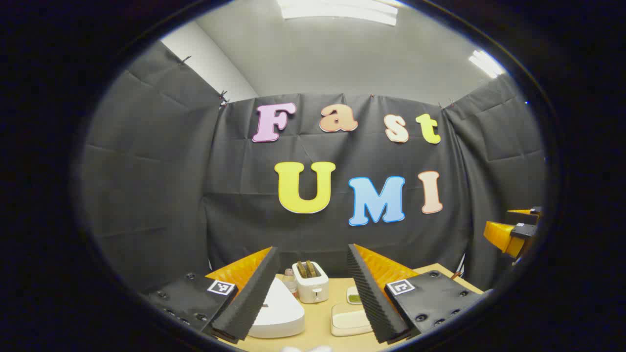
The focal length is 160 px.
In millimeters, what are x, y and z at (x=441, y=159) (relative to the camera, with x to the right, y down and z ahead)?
(978, -162, 883)

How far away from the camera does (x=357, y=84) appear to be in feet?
7.57

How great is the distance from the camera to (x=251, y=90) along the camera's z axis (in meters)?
2.63

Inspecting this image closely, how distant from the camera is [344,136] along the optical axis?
0.98 meters

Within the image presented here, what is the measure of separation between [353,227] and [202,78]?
1.68 meters

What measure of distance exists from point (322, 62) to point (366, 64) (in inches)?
29.17

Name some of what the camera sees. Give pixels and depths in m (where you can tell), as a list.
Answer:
- small bottle [290, 281]: 0.528 m
- white toaster [310, 282]: 0.513 m
- white rice cooker [276, 310]

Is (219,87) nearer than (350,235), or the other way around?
(350,235)

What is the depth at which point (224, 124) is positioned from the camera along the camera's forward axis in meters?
1.07

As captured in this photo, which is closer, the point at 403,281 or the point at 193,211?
the point at 403,281

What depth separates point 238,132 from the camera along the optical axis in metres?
1.04

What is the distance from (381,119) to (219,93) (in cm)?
146.2

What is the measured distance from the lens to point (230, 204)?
0.93 metres

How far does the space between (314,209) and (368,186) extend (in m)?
0.36

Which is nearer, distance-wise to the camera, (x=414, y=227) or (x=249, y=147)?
(x=414, y=227)

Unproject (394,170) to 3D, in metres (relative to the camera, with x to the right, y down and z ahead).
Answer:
(0.529, -0.051, 0.913)

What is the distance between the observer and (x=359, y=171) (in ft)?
3.06

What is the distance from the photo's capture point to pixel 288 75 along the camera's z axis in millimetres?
2309
